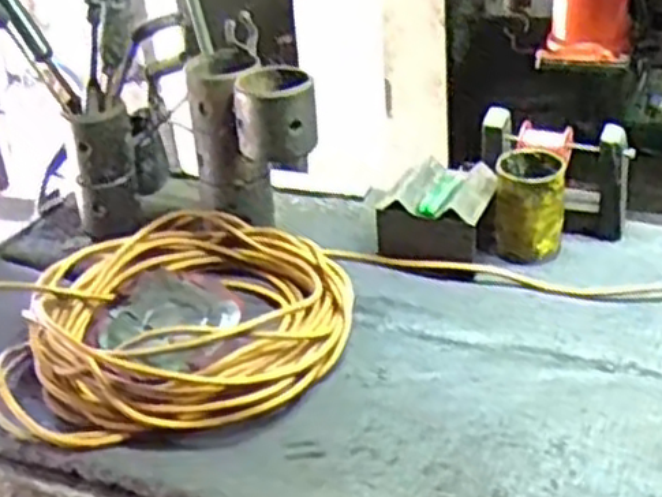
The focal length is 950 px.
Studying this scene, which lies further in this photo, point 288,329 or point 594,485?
point 288,329

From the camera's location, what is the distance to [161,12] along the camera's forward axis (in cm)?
115.3

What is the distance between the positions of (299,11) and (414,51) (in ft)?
0.95

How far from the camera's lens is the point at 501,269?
1090 mm

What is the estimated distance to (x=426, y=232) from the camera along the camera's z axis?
3.576ft

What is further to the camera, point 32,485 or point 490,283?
point 490,283

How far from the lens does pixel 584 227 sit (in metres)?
1.15

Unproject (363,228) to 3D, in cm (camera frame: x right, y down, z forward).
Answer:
(4.1, -2.5, 119.7)

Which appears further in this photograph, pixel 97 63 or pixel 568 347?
pixel 97 63

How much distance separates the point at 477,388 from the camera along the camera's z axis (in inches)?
36.83

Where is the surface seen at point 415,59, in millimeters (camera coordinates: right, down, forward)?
(145, -324, 1626)

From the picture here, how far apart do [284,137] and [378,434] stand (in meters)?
0.35

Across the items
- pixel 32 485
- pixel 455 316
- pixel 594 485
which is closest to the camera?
pixel 594 485

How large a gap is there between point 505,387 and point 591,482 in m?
0.15

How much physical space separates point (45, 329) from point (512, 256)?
53.6 centimetres

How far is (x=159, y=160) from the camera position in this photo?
1.31 meters

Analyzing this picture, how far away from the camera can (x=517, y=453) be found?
85.2 centimetres

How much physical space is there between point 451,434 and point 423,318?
0.18 metres

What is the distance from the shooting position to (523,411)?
0.91 m

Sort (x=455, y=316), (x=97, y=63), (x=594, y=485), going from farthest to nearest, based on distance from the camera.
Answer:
(x=97, y=63) > (x=455, y=316) > (x=594, y=485)

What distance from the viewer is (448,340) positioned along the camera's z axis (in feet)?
3.26

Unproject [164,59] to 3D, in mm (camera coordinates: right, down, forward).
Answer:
(-219, -249, 1249)

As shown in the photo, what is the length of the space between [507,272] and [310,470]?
0.36 meters
